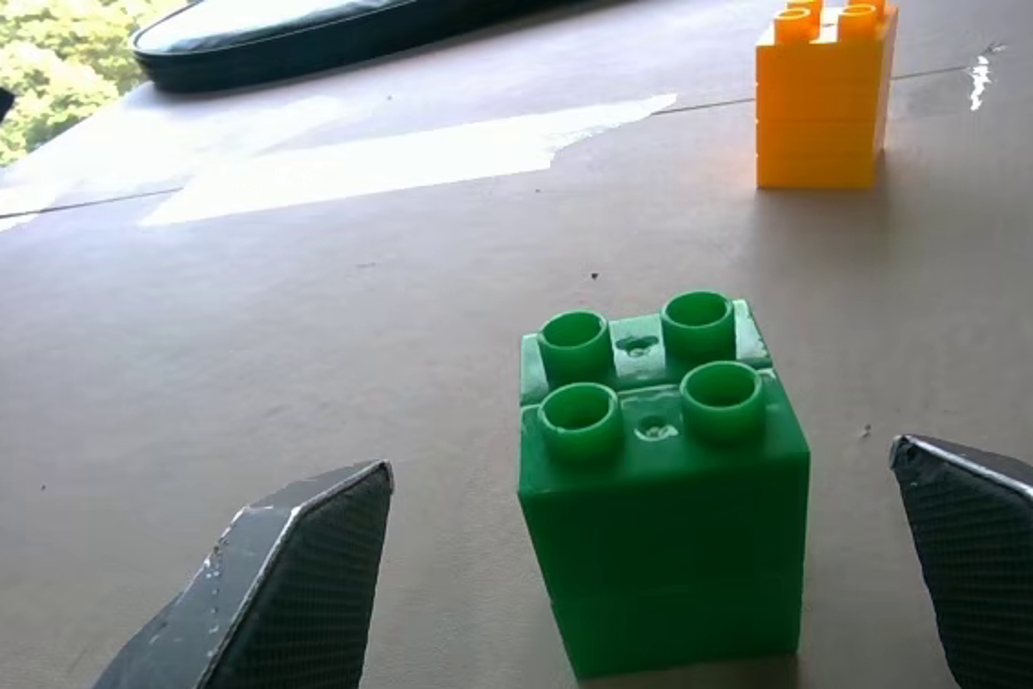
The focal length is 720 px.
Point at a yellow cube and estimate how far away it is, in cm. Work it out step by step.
Pixel: (826, 93)
Edge pixels: (755, 95), (888, 95)
Span in pixels = 888 - 755 = 133 px
Physical span ~ 3.8 cm
Depth = focal length * physical span / span in pixels = 720 * 3.8 / 133 = 20.6 cm
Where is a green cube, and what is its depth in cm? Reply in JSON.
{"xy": [662, 489], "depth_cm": 8.7}
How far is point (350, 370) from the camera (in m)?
0.194
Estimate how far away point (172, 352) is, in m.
0.221
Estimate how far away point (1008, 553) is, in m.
0.074
